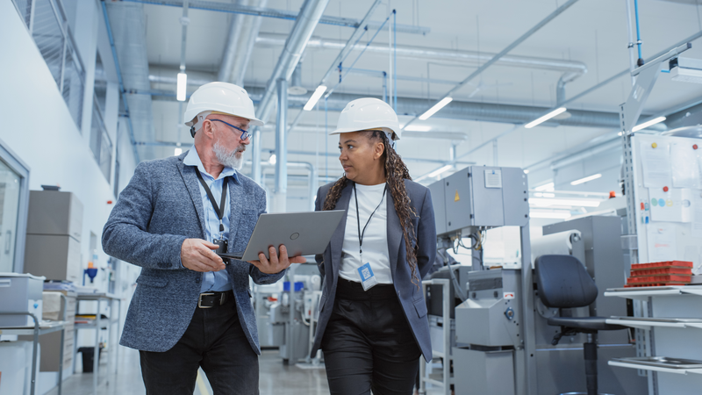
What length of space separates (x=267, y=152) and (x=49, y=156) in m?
9.63

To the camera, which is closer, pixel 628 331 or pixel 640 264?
pixel 640 264

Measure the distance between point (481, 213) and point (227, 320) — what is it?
270 centimetres

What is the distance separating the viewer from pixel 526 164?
1527 centimetres

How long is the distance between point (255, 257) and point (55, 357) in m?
3.88

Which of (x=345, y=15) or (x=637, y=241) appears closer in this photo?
(x=637, y=241)

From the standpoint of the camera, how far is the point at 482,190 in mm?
3953

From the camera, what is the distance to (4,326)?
2.72 metres

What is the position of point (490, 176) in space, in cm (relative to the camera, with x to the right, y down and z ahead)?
(102, -15, 400)

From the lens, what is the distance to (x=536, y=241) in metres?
4.70

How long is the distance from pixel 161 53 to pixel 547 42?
643 centimetres

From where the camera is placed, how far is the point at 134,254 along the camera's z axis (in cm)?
143

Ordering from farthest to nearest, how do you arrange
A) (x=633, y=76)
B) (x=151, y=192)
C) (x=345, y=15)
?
1. (x=345, y=15)
2. (x=633, y=76)
3. (x=151, y=192)

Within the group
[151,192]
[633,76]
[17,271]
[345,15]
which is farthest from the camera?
[345,15]

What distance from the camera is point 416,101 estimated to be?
1070 centimetres

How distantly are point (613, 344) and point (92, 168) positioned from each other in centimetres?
686

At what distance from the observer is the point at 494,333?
12.1 ft

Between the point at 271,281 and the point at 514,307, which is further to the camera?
the point at 514,307

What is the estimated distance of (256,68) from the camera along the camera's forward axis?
32.3 feet

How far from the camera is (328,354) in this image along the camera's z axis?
1772 mm

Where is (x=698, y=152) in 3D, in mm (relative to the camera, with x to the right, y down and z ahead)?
(2428, -316, 3838)

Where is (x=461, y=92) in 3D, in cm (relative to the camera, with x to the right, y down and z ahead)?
(218, -208, 1088)

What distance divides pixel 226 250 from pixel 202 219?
119mm
